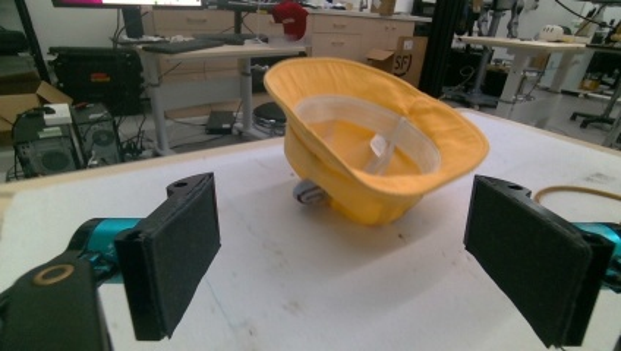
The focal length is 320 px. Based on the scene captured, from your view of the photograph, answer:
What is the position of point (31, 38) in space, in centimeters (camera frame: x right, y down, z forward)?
(-180.6, -88.6, 204.4)

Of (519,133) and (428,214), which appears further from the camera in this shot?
(519,133)

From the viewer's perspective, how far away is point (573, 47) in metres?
1.82

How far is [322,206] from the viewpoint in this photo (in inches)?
13.14

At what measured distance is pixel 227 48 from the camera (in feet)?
4.91

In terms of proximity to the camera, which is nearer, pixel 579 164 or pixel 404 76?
pixel 579 164

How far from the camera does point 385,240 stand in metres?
0.29

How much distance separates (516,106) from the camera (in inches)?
78.15

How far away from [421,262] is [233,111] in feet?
8.24

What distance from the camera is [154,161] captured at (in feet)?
1.47

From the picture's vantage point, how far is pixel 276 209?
0.33m

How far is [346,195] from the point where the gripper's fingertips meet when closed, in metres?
0.15

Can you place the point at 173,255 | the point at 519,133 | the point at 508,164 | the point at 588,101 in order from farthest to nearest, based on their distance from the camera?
the point at 588,101 → the point at 519,133 → the point at 508,164 → the point at 173,255

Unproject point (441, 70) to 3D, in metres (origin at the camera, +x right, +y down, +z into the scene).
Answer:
(0.621, -0.497, 1.503)

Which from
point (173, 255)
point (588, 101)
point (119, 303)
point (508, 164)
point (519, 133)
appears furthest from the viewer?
point (588, 101)

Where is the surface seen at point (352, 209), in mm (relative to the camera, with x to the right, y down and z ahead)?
(37, 31, 285)

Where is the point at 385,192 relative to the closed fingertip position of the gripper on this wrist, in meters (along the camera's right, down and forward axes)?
(0.041, 0.004, 0.100)

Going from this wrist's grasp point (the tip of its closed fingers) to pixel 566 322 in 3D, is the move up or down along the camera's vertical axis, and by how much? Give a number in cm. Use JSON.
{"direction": "down", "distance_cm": 2.3}

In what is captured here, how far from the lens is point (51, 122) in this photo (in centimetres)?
126.3

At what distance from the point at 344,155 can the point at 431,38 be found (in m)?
1.35

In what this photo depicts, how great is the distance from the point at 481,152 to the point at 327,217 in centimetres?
15.1

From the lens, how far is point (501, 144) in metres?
0.54

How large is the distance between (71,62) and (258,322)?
8.604 ft

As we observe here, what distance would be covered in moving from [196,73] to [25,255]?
2.37m

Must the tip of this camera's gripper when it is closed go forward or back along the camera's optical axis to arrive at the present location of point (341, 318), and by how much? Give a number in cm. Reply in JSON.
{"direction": "forward", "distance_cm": 10.1}

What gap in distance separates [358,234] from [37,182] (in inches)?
15.18
